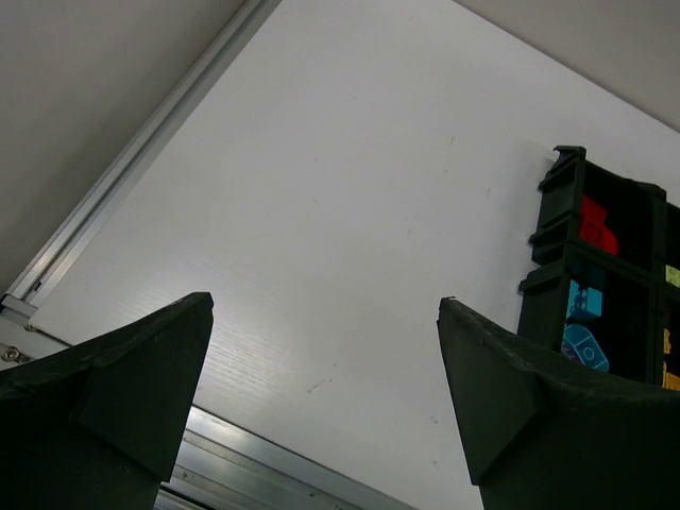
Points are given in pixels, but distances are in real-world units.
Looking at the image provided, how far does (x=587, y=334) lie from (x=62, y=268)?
0.55 metres

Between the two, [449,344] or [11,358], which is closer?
[449,344]

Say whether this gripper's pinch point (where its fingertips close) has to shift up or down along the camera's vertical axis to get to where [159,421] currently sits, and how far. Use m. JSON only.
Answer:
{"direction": "down", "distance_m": 0.026}

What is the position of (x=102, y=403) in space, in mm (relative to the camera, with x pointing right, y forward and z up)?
(-47, 82, -29)

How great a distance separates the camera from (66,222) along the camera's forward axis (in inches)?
16.44

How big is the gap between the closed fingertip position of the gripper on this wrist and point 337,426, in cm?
29.3

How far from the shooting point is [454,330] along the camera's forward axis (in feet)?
0.42

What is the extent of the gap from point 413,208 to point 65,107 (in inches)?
14.79

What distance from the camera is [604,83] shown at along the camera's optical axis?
0.68 m

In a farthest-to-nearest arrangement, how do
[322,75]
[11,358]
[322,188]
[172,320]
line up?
[322,75] → [322,188] → [11,358] → [172,320]

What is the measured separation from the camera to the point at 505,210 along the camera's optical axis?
54.4cm

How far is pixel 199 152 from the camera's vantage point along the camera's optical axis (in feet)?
1.52

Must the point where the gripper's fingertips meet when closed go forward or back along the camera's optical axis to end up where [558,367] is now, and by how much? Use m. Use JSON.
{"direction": "back", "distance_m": 0.066}

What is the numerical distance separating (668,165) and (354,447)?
664mm

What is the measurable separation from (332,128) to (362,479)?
0.39 metres

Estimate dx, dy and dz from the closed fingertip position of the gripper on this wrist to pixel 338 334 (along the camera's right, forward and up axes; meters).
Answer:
(0.004, 0.284, -0.061)

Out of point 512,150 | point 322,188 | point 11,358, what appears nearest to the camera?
point 11,358

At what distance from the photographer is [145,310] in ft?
1.30

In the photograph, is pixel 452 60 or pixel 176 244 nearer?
pixel 176 244

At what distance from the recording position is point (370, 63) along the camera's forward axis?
22.57 inches

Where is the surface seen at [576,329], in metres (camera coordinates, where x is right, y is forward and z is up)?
(0.264, 0.462, -0.079)

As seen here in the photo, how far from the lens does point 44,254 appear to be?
399mm

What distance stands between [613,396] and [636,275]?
0.49m

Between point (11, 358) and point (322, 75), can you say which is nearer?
point (11, 358)

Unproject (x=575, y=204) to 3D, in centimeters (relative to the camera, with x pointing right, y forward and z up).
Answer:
(26.9, 47.4, 6.2)

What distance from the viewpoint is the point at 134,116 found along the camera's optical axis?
1.595 feet

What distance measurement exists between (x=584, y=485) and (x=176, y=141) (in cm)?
48.3
